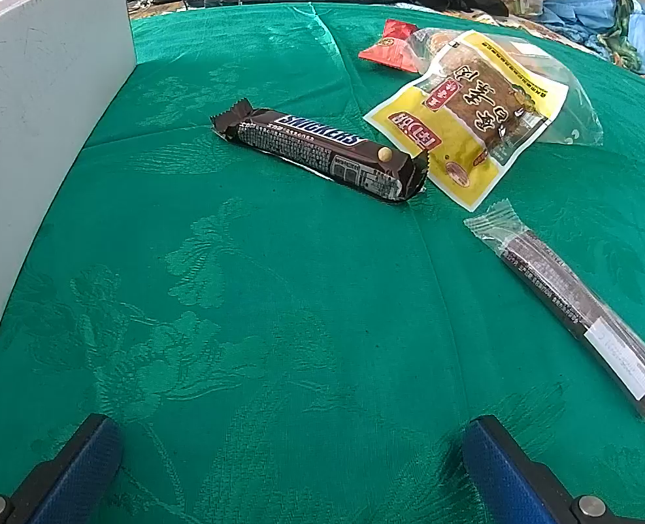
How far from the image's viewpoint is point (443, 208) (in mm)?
173

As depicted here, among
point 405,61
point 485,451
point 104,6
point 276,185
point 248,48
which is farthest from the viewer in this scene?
point 248,48

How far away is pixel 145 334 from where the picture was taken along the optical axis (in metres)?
0.12

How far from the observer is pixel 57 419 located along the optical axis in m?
0.10

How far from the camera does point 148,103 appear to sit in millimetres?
232

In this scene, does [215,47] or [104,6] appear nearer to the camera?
[104,6]

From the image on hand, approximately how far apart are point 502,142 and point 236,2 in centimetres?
71.4

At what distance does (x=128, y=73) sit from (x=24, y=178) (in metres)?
0.17

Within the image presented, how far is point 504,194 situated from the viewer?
185 mm

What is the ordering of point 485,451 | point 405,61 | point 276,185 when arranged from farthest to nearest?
point 405,61 → point 276,185 → point 485,451

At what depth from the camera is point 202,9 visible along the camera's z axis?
0.41 metres

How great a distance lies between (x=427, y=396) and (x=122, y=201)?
0.15 m

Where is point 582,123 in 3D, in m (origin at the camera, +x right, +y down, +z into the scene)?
(0.170, -0.094, 0.212)

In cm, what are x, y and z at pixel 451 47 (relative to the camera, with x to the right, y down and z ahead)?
(7.1, -11.7, 18.9)

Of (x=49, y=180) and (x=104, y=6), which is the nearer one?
(x=49, y=180)

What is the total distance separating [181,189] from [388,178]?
90mm

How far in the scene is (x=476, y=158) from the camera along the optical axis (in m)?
0.18

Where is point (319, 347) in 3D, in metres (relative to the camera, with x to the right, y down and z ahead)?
(-0.001, 0.027, 0.123)

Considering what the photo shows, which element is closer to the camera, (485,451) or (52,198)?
(485,451)

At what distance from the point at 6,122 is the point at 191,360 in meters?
0.12

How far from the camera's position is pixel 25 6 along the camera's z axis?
115 mm

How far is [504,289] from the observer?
144mm

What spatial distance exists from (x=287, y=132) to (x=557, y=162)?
16.6 cm
